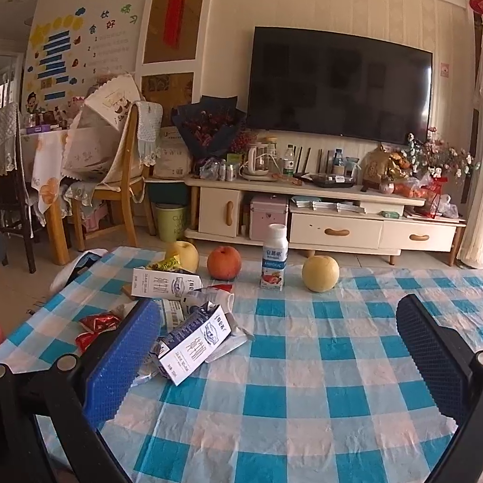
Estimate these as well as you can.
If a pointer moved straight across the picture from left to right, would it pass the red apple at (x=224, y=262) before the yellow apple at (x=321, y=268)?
yes
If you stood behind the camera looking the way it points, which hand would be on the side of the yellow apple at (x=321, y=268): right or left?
right
